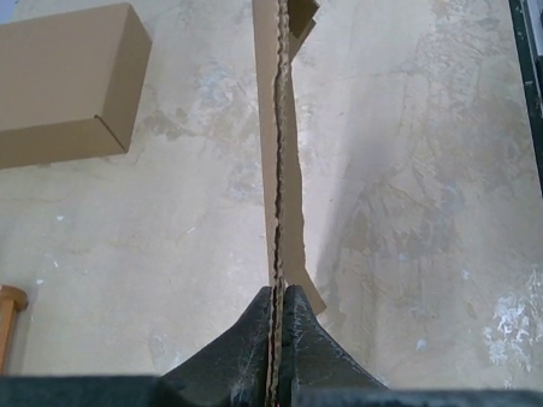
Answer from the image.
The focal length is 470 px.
Along the camera's viewing axis, the point at (146,114) is 56 cm out.
The z-distance from the camera to the point at (344,340) is 37 cm.
Between the point at (153,240) and the point at (157,383), the one more in the foreground is the point at (157,383).
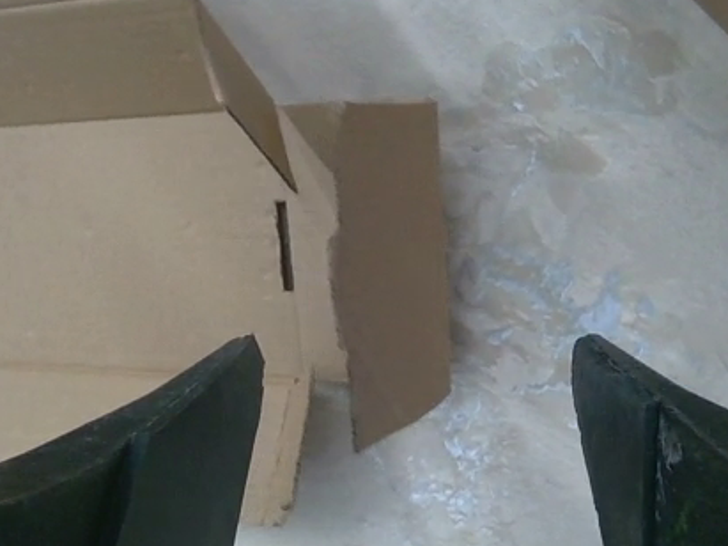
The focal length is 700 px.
Along the camera's viewing axis, the point at (319,39) is 23 cm out.
The z-distance from the camera to the point at (211,436) is 12 cm.
Between the point at (716,78) and the point at (52,405), the one more in the foreground is the point at (716,78).
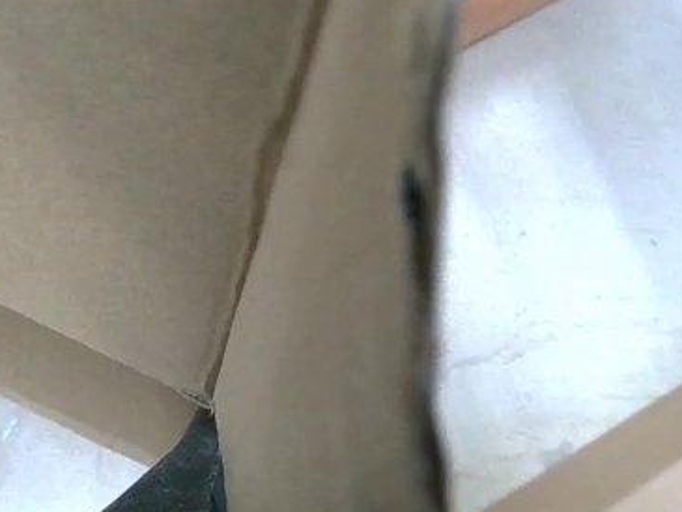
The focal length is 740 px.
Along the camera's viewing axis, the point at (589,464) is 29 cm out.
The z-distance from the camera to the point at (64,103) is 12 cm.
Between the point at (561,118) and the point at (10,28), the one more in the foreground is the point at (10,28).
